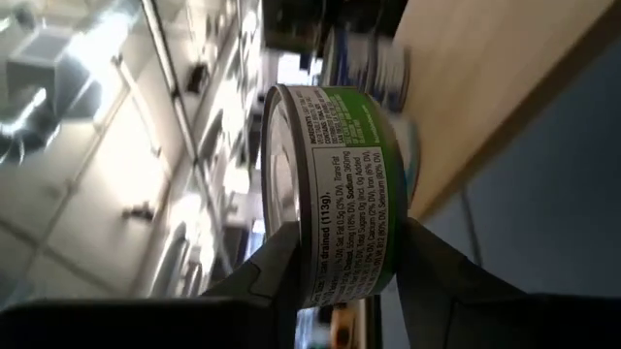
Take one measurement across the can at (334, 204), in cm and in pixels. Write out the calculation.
Actual span ≈ 6.9 cm
Endpoints: (331, 87), (338, 302)
Apparent span = √((338 - 331)² + (302 - 87)²) = 215 px
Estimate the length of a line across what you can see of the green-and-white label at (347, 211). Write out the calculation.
Actual span ≈ 6.8 cm
Endpoints: (339, 88), (354, 297)
Apparent span = √((354 - 339)² + (297 - 88)²) = 210 px
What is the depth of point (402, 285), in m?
0.086
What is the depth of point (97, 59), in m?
2.661
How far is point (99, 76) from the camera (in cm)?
269.8
